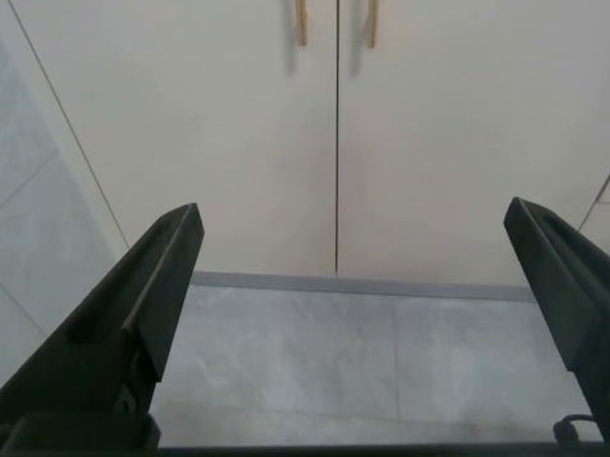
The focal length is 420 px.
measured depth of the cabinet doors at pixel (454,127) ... 569 mm
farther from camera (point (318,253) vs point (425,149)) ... point (318,253)
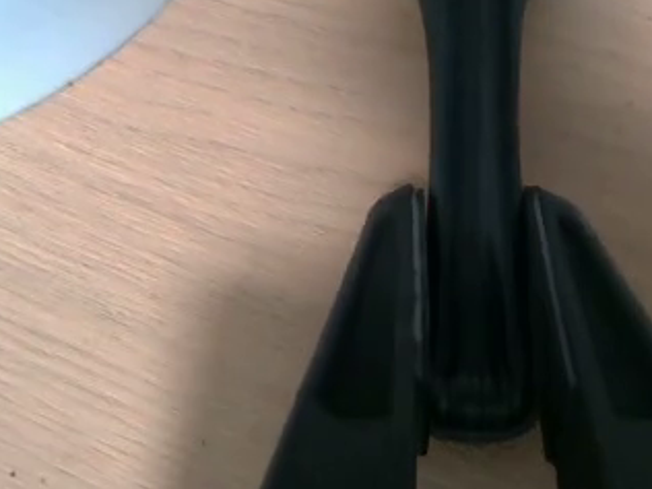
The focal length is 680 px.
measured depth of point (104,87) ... 152 mm
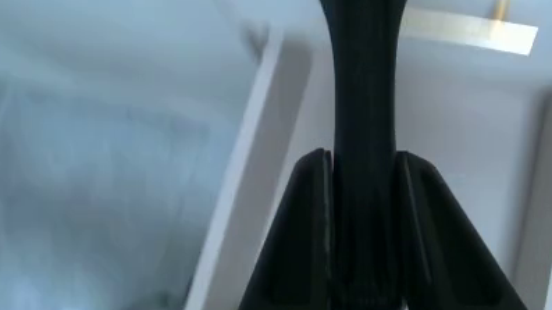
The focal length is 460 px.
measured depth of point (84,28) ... 566 mm
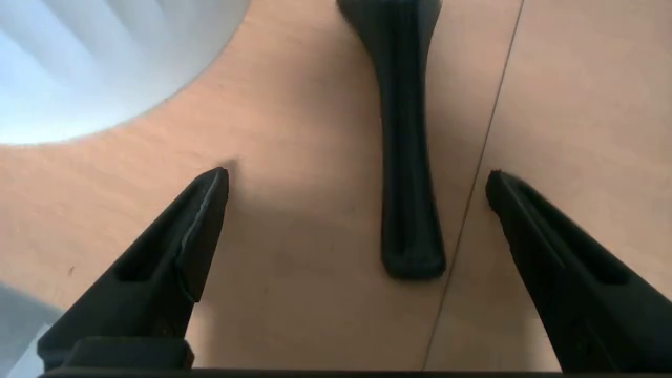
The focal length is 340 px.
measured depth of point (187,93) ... 148 mm
